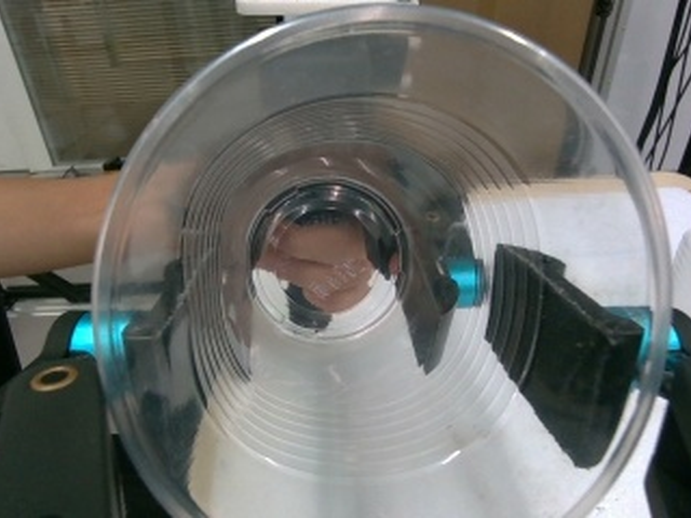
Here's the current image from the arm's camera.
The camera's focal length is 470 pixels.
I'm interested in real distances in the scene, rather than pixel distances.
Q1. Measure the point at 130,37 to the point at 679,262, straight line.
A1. 6.7 ft

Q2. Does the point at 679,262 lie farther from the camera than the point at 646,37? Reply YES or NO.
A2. NO

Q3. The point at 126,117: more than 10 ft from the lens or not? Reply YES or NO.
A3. NO

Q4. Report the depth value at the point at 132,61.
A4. 6.1 ft

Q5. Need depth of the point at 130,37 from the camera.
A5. 5.9 ft

